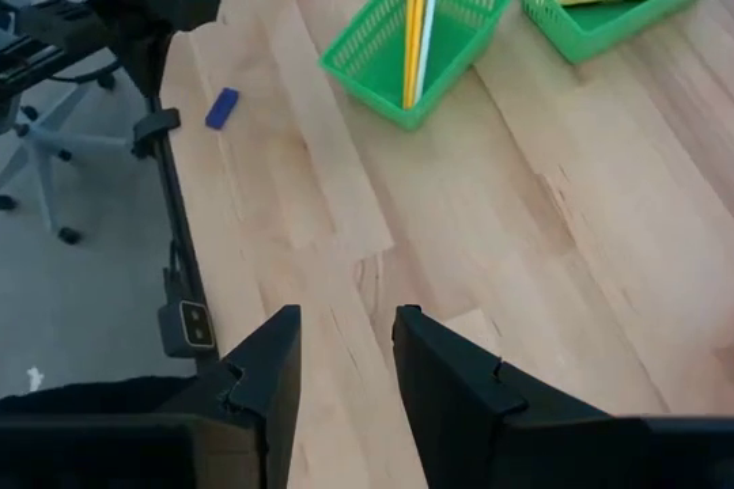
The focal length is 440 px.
1. Is the pen bin at <363, 56> located at the right of the gripper, in this picture?
Yes.
2. How far is the pen bin at <363, 56> in front of your fingers, counting only the gripper's forward direction? Reply in plain English.
The approach-axis offset between the TCP and the pen bin at <363, 56> is 0.397 meters.
